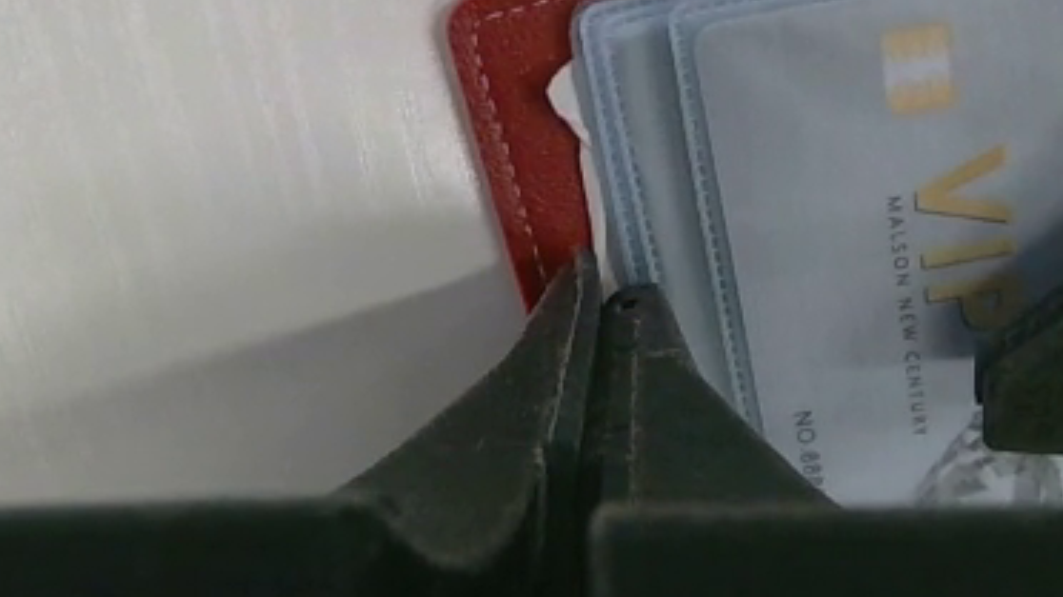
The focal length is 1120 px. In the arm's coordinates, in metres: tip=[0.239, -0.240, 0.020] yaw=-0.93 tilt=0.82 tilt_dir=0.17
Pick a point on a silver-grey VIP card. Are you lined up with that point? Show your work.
Silver-grey VIP card: at (912, 124)
Going straight down, the gripper lands at: (600, 294)
Offset right in the image: about 0.031 m
Offset up in the image: about 0.025 m
Image right, in the arm's axes = (cos(yaw), sin(yaw)) = (cos(-0.93), sin(-0.93)) = (0.598, -0.802)
Image up, in the arm's axes = (-sin(yaw), cos(yaw)) = (0.802, 0.598)
Move = offset right * image right + offset up * image up = 0.031 * (0.598, -0.802) + 0.025 * (0.802, 0.598) = (0.039, -0.010) m
Target = tip + move = (0.239, -0.240) + (0.039, -0.010) = (0.278, -0.250) m
Length of the move = sqrt(0.039^2 + (-0.010)^2) = 0.040 m
Lined up (within 0.02 m)? 0.040 >= 0.02, so no
